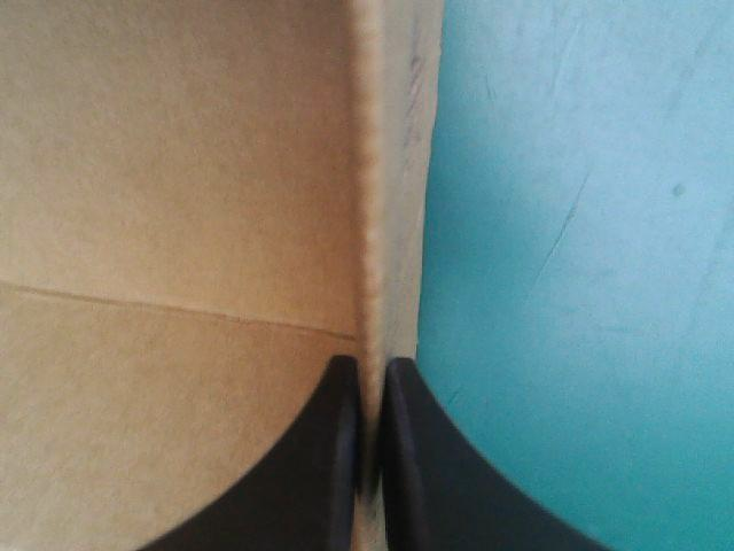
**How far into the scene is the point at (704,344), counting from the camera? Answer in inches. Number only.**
8.3

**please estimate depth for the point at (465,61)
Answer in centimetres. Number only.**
20.7

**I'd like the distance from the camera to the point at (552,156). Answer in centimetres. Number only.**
20.8

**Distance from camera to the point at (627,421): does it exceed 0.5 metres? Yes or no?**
no

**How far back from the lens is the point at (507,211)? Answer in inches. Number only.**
8.5

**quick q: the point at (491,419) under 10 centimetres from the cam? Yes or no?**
no

